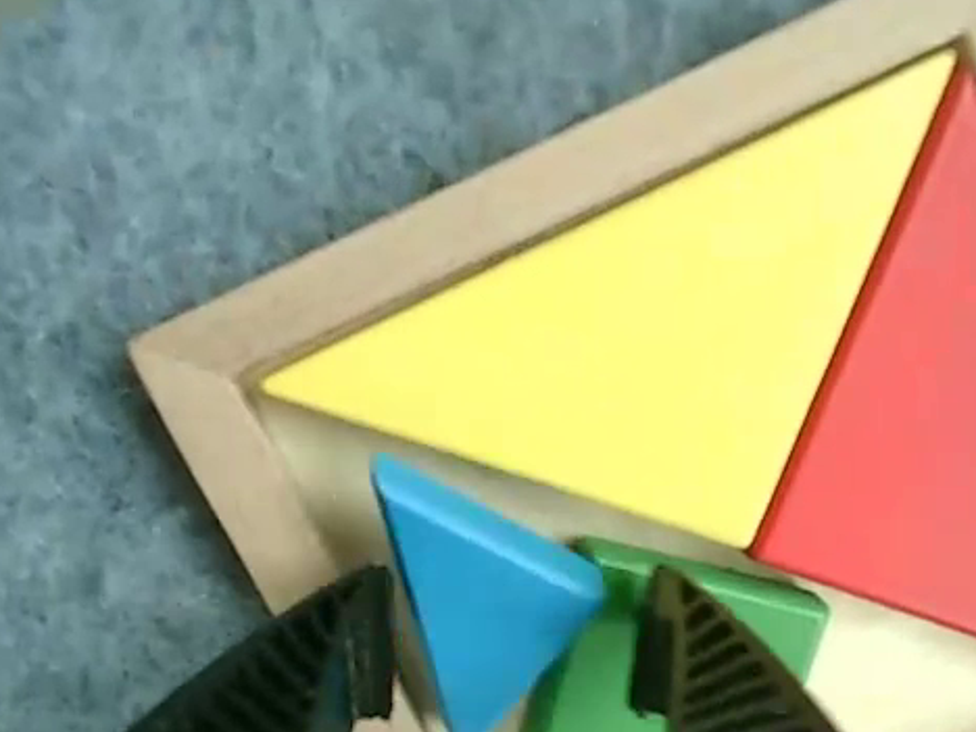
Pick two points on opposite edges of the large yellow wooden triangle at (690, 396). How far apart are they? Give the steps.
Physical size ≈ 4.7 cm
Opposite edges: (603, 213), (754, 531)
Size in the image = sqrt((754 - 603)^2 + (531 - 213)^2) = 352 px
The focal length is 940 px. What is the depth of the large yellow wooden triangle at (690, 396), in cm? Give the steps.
Distance from the camera = focal length * physical size / size in the image = 940 * 4.7 / 352 = 12.6 cm
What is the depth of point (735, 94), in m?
0.118
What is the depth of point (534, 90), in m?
0.124
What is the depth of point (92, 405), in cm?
12.9
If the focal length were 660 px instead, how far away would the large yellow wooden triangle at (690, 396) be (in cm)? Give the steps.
Distance from the camera = focal length * physical size / size in the image = 660 * 4.7 / 352 = 8.8 cm
